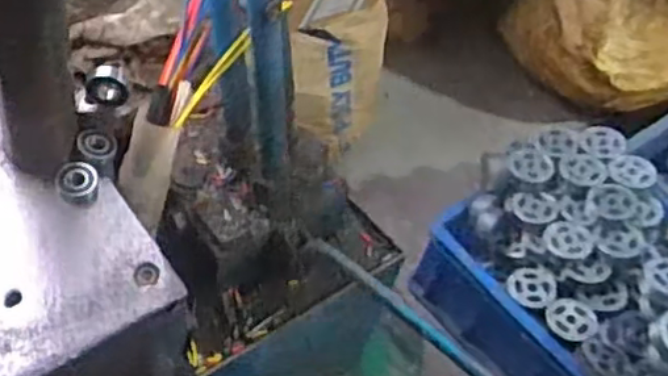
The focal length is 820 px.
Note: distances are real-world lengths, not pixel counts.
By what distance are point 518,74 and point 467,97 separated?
3.86 inches

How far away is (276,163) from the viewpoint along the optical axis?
751 mm

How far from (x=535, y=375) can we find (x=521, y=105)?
0.623 m

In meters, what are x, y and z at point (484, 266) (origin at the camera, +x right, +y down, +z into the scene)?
(0.176, 0.094, 1.099)

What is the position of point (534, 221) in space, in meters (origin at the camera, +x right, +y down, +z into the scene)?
(0.236, 0.038, 1.103)

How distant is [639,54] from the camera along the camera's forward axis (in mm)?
1413

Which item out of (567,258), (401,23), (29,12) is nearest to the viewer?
(29,12)

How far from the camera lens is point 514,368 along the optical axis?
1098 millimetres

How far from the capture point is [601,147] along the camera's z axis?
3.690ft

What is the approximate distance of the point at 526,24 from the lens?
1.446m

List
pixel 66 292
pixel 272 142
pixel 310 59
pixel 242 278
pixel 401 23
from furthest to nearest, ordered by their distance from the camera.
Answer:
1. pixel 401 23
2. pixel 310 59
3. pixel 242 278
4. pixel 272 142
5. pixel 66 292

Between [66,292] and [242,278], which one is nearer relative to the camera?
[66,292]

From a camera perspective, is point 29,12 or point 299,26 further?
point 299,26

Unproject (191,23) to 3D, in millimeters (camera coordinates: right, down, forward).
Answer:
(-129, -150, 730)

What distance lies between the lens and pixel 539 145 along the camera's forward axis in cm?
114.3

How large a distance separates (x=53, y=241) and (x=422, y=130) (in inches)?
35.58

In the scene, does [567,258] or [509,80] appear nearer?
[567,258]

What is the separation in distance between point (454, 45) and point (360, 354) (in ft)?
2.168

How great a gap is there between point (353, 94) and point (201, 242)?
1.791 ft

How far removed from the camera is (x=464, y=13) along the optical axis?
1.533m

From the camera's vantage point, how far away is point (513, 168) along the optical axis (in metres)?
1.130

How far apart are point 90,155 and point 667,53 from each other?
1.050m

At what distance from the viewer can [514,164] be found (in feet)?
3.714
